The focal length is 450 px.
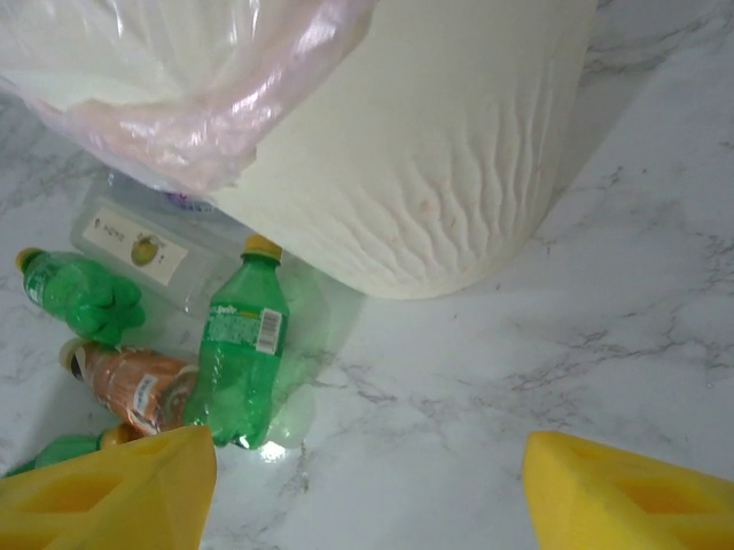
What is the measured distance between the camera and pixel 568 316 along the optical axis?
30.6 centimetres

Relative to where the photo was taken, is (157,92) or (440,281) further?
(440,281)

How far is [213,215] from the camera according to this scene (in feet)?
1.297

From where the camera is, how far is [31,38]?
93mm

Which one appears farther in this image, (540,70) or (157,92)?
(540,70)

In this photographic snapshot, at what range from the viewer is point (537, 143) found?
0.206 meters

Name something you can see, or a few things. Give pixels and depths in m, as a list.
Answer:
- orange bottle (132, 384): 0.330 m
- green bottle (239, 355): 0.316 m

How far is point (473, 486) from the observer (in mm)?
292

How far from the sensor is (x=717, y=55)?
1.080ft

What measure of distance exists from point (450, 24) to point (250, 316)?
9.85 inches

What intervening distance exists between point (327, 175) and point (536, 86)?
86 millimetres

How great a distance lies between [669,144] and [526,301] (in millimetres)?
153

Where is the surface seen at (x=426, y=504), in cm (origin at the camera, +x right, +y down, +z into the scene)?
(3.9, 15.0, 29.7)

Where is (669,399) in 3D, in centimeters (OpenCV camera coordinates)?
(18.4, 7.3, 27.2)

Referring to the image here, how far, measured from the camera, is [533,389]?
0.980ft

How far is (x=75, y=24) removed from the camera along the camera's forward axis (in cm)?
8.9

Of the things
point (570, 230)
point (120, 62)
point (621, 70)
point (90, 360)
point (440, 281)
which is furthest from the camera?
point (90, 360)

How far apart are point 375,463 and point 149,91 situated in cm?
27.9
